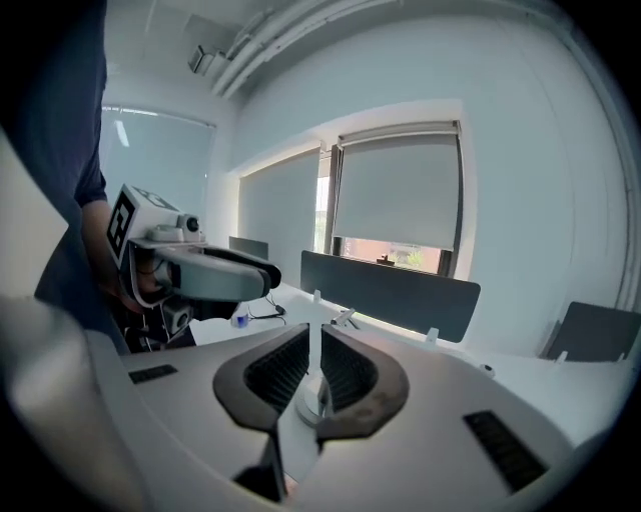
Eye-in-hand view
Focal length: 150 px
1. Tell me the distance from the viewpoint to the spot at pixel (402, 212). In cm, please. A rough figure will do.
75 centimeters
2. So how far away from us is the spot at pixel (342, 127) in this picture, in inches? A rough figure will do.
31 inches
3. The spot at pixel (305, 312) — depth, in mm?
674 millimeters
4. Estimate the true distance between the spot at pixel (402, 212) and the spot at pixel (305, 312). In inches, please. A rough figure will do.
28 inches
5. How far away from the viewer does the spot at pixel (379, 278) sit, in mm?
588 millimeters
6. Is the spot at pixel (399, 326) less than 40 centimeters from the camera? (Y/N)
N
